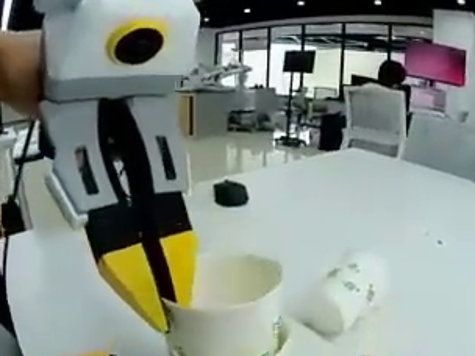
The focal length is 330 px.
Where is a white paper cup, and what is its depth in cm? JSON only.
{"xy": [225, 331], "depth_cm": 14.8}
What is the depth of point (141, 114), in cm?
18.2
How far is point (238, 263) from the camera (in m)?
0.206
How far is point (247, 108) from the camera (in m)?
4.980
